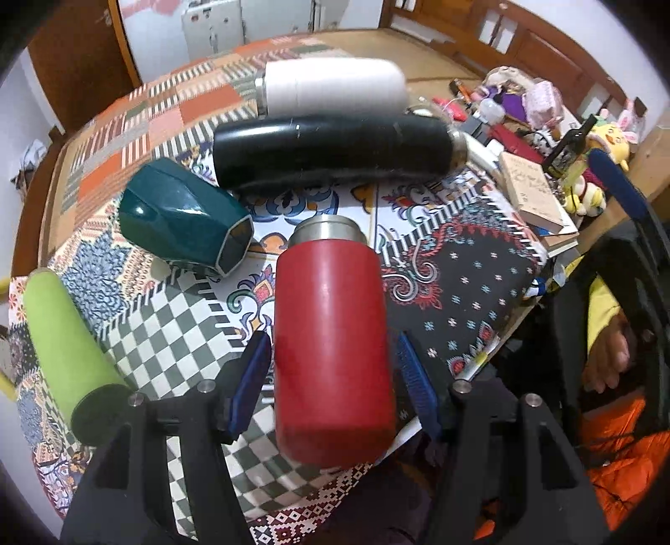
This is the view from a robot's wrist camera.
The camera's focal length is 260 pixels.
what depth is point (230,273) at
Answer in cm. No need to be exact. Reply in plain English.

Seen from the camera, point (230,273) lies at a depth of 18cm.

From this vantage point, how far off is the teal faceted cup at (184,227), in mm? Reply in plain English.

Relative to the camera, the teal faceted cup at (184,227) sits at a depth of 130mm.

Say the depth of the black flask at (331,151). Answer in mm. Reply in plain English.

The black flask at (331,151) has a depth from the camera of 168mm.

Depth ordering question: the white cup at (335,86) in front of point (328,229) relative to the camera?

no

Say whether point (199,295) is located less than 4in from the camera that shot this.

no

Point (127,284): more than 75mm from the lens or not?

yes

